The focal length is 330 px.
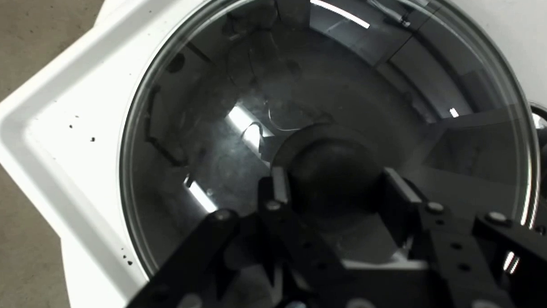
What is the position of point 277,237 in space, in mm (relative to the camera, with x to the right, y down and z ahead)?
(1, 27, 105)

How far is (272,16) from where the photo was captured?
20.0cm

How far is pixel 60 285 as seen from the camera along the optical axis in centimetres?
109.6

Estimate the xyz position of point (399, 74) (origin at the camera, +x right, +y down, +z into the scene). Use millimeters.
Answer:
(76, -48, 200)

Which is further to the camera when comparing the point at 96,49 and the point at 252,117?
the point at 96,49

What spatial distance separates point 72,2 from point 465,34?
1.27 metres

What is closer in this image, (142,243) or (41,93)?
(142,243)

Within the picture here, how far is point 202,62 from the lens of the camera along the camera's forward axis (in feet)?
0.67

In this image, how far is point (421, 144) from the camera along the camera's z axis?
0.651 feet

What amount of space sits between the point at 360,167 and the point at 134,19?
265 millimetres

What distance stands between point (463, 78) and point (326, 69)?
0.263 feet

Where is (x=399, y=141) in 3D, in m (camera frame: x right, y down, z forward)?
(0.076, -0.007, 0.199)

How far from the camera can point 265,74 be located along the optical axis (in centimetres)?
20.2

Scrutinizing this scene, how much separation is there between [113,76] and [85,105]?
39 millimetres

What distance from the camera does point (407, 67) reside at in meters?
0.20

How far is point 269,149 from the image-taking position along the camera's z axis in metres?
0.20

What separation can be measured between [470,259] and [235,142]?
14.0cm

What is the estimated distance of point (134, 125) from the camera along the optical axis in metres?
0.20

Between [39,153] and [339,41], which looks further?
[39,153]

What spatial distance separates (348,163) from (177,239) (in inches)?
4.74

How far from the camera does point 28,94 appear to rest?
0.30 meters
